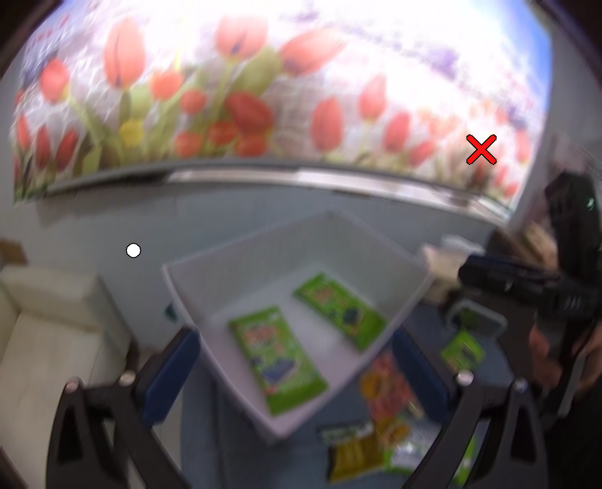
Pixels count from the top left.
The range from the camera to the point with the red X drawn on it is 17 in.
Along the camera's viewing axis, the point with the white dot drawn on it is 18 in out.
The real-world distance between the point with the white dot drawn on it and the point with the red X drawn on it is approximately 36 in.
